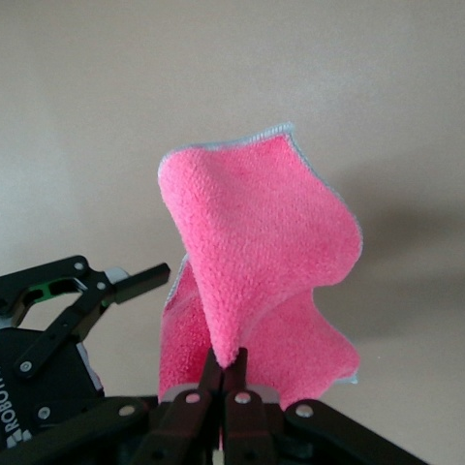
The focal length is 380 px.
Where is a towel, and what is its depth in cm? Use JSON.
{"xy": [269, 234], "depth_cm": 16.7}
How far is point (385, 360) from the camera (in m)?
0.436
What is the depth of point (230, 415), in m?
0.108
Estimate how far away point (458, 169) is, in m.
0.363
